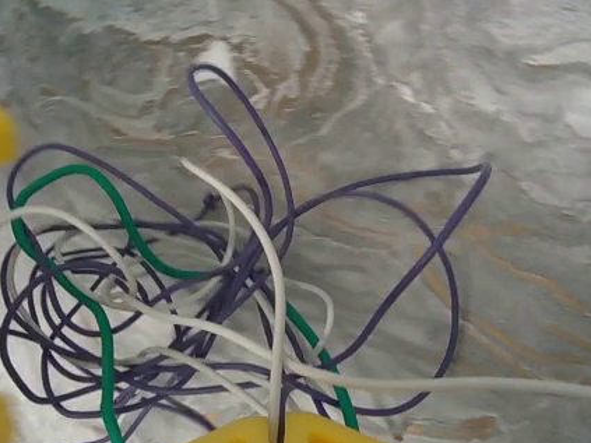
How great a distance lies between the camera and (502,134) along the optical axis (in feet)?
0.51

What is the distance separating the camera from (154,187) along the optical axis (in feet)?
0.68

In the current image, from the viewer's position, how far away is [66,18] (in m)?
0.25

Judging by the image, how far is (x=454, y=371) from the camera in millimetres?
147

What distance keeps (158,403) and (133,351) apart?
22 mm

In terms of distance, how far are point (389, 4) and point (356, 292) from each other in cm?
9.3

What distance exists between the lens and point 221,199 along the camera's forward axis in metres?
0.19

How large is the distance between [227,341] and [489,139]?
10.2 centimetres

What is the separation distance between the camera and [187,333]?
184 mm

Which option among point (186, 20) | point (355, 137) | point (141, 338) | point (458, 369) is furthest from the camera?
point (186, 20)

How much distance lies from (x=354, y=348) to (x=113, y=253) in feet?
0.29

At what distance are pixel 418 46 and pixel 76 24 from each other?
16.3 centimetres

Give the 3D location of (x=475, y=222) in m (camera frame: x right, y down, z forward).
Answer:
(0.049, 0.000, 0.152)

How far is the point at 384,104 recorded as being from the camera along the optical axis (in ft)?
0.56

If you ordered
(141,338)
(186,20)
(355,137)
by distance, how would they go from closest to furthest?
1. (355,137)
2. (141,338)
3. (186,20)

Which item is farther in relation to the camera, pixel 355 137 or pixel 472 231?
pixel 355 137

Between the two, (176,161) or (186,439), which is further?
(176,161)

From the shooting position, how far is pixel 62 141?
23.6 cm

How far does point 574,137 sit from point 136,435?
167 millimetres

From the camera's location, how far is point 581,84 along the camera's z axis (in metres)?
0.15

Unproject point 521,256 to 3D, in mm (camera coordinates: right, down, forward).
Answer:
(59, 9, 145)

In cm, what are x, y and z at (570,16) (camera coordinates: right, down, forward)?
(7.5, -5.6, 15.2)

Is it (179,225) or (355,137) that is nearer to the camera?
(355,137)
